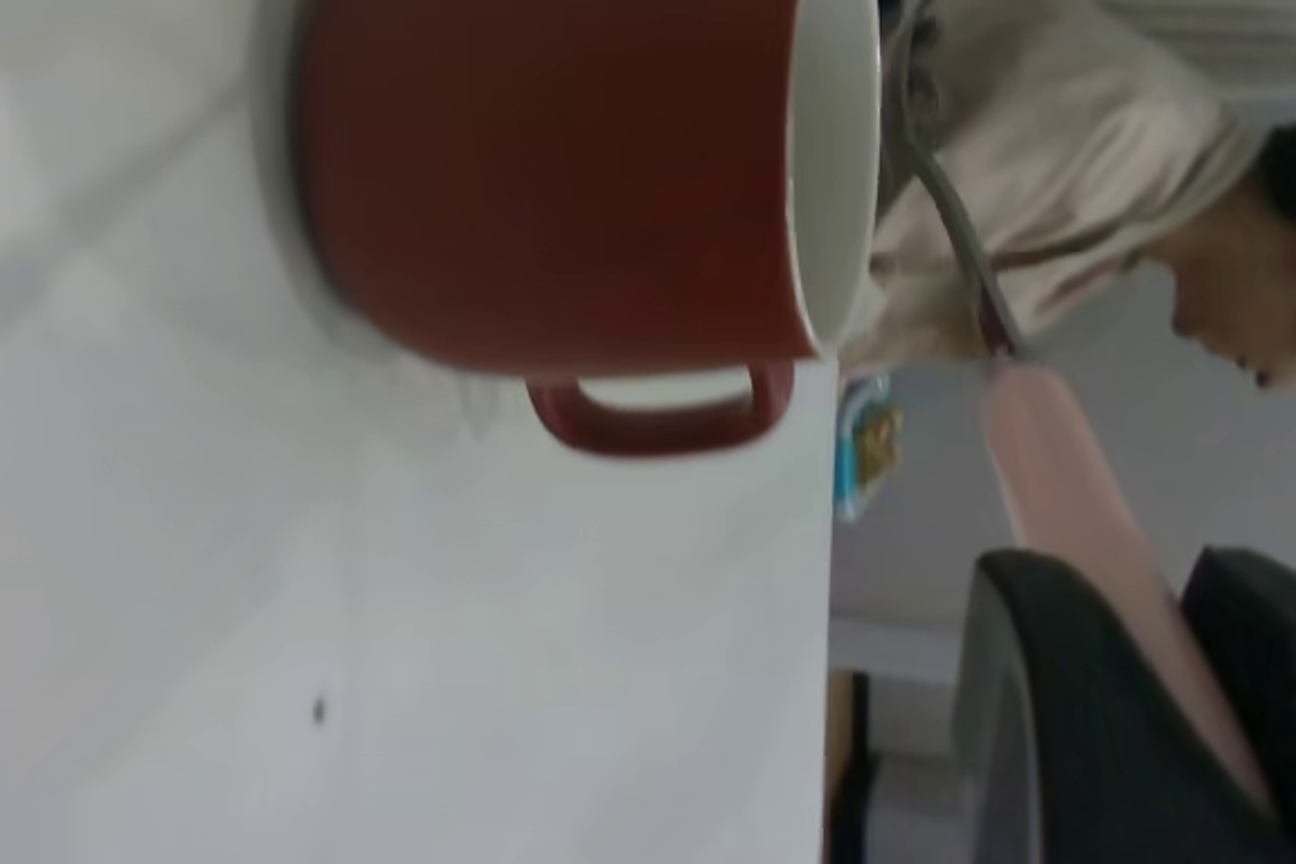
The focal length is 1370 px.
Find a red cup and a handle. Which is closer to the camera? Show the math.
Red cup: at (588, 97), depth ≈ 20.4 cm
Handle: at (583, 424), depth ≈ 29.1 cm
Comparison: 20.4 < 29.1
Answer: red cup
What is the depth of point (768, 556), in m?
0.58
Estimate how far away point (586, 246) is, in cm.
21.0
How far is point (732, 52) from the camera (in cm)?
19.8
